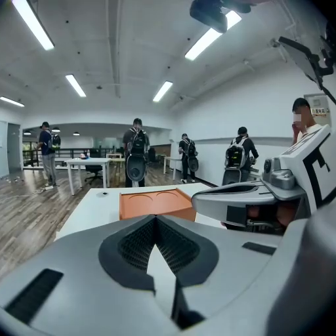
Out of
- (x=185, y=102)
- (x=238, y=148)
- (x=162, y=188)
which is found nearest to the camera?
(x=162, y=188)

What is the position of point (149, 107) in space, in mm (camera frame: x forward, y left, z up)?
(4121, 811, 2839)

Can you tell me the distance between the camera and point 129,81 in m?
2.569

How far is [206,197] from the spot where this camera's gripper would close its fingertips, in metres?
0.060

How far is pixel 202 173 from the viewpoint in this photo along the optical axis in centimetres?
347.7

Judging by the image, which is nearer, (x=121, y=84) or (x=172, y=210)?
(x=172, y=210)

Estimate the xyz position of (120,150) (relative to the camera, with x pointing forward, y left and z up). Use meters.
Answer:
(5.053, 2.624, 0.976)

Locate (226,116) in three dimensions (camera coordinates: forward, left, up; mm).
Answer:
(2429, -1647, 1411)

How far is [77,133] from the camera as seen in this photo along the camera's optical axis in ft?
11.885

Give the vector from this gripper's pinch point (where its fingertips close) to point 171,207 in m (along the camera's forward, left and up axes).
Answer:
(0.179, -0.020, -0.068)

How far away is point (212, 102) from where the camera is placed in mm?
2720

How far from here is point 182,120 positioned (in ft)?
13.750

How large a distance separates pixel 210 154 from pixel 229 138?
809 mm

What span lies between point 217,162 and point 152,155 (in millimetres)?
3632

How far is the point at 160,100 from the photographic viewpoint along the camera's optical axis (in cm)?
385.0

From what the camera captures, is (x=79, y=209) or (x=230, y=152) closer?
(x=79, y=209)

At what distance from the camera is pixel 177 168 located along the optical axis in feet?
15.849

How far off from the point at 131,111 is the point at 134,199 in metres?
4.668

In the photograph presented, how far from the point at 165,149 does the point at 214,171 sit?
354.8 centimetres

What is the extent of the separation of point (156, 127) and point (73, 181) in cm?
400.5

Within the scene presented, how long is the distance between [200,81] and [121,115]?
3363mm

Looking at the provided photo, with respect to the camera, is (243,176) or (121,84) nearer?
(243,176)

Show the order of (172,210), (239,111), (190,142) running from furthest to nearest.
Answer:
(190,142)
(239,111)
(172,210)

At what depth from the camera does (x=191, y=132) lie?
3.796 meters

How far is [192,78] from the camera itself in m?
2.404

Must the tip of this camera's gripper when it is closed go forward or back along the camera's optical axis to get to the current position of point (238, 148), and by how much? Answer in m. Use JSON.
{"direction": "forward", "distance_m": 1.379}

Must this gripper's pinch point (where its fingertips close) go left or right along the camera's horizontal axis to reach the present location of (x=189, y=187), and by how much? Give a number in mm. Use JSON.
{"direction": "right", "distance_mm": 156}
